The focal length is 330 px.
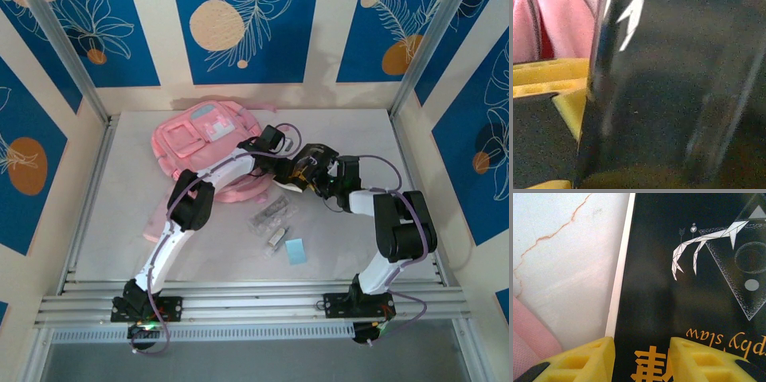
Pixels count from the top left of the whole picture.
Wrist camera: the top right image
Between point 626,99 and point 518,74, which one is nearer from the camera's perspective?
point 626,99

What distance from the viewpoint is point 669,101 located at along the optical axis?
6.2 centimetres

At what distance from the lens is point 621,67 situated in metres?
0.072

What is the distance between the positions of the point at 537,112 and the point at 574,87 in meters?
0.018

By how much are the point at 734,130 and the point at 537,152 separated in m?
0.090

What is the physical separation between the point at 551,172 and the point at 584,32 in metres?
0.129

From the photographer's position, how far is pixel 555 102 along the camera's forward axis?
0.123 metres

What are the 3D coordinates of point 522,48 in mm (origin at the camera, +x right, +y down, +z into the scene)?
(-84, -33, 231)

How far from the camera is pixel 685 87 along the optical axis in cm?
5.9

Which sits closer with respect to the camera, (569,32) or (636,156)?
(636,156)

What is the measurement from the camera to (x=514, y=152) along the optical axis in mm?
122

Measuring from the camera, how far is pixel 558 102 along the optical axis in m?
0.123

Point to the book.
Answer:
[717,46]

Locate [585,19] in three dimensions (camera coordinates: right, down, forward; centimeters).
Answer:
(-3.9, -5.4, 23.2)

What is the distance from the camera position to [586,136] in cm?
8.7

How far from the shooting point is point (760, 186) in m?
0.056

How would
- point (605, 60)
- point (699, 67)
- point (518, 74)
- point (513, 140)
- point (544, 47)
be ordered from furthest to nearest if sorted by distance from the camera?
point (544, 47) → point (518, 74) → point (513, 140) → point (605, 60) → point (699, 67)
